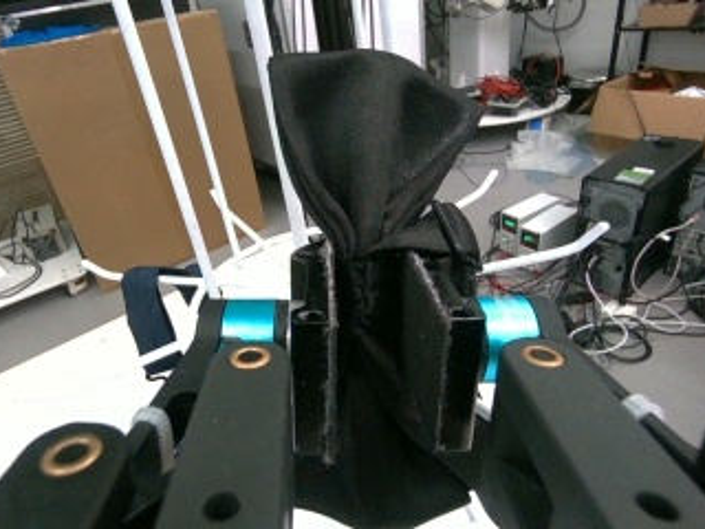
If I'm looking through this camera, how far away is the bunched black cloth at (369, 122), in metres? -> Around 0.091 m
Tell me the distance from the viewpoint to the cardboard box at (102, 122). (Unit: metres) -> Around 1.617 m
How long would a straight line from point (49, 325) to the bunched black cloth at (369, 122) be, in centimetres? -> Around 200.4 cm
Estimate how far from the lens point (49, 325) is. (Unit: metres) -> Around 1.717 m
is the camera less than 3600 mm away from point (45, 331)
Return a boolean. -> True
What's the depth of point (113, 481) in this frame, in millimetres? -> Around 49 mm
